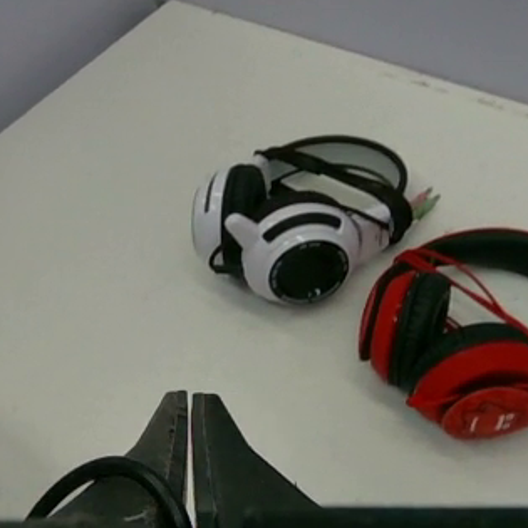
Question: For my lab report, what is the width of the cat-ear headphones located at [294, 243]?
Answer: ~7.8in

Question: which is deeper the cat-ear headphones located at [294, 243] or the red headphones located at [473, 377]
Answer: the cat-ear headphones

